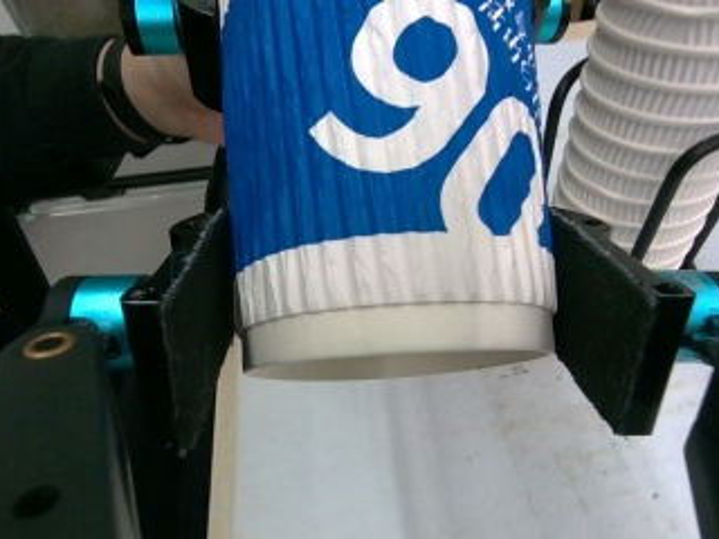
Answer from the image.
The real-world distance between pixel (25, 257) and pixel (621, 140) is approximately 47.7 centimeters.
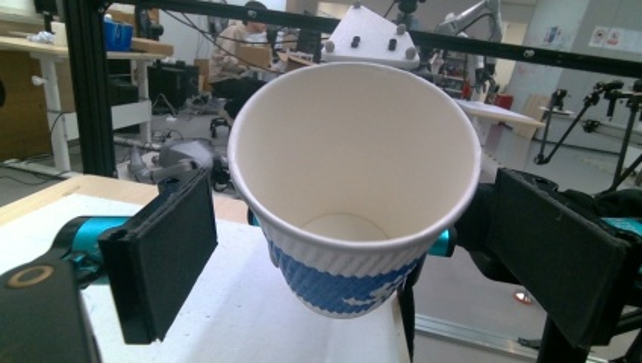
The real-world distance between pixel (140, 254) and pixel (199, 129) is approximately 343.8 centimeters.
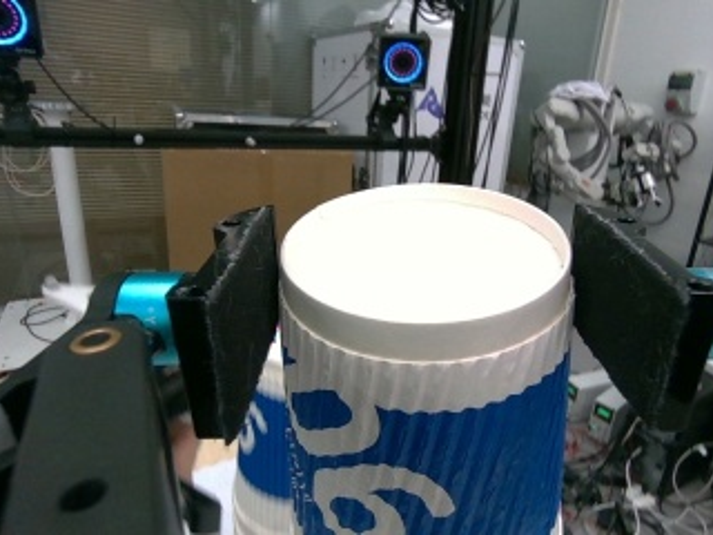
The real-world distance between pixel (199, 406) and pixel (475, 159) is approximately 141.8 centimeters.
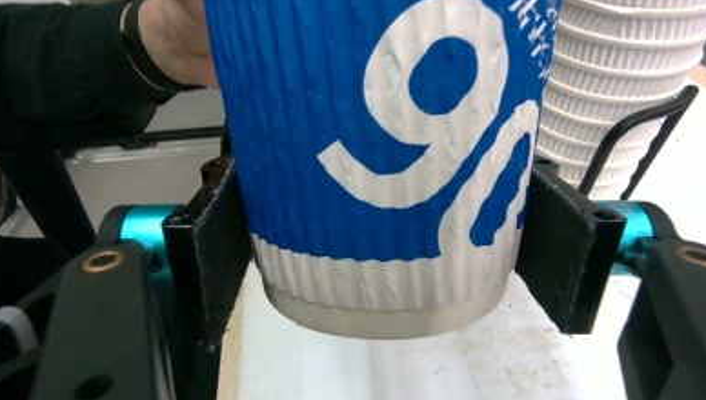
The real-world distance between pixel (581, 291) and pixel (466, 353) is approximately 18.8 centimeters.
